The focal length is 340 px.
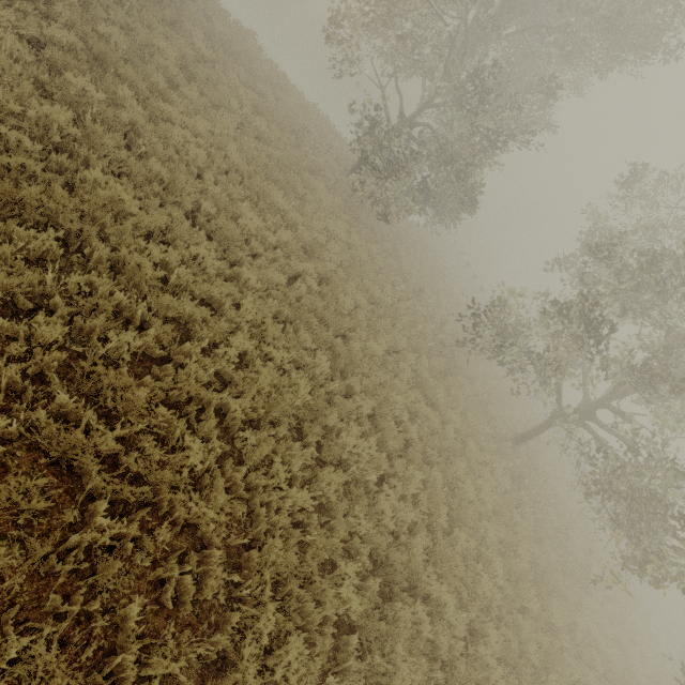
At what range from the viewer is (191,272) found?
6.21m

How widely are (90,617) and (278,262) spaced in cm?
699

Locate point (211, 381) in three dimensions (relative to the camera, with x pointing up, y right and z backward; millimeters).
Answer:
(-648, -2174, -5680)

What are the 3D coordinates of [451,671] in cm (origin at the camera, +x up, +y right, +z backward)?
(-591, 195, -615)

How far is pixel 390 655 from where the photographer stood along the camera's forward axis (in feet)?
16.3

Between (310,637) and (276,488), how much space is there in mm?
1880

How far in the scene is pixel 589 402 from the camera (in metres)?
14.1

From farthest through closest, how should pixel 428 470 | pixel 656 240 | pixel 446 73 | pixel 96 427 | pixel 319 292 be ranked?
pixel 446 73 → pixel 656 240 → pixel 319 292 → pixel 428 470 → pixel 96 427

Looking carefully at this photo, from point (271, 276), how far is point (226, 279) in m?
0.99

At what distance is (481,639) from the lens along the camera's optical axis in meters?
7.07

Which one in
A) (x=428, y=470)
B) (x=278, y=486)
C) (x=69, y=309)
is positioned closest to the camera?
(x=69, y=309)

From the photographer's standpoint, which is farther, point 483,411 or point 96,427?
point 483,411

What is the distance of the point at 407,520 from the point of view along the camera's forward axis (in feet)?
23.3

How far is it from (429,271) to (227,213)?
50.4ft

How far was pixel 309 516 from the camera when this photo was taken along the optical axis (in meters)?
5.54

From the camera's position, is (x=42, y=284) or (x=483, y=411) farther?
(x=483, y=411)

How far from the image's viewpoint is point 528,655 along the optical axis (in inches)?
296

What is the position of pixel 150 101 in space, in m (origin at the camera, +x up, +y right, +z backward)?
(5.51, -4.38, -7.81)

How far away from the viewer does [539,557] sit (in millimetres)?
10648

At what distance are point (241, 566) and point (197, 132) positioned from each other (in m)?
9.74

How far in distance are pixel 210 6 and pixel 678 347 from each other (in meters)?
22.4

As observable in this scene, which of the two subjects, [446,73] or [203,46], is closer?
[203,46]

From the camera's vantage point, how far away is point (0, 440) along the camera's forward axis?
3.44 m
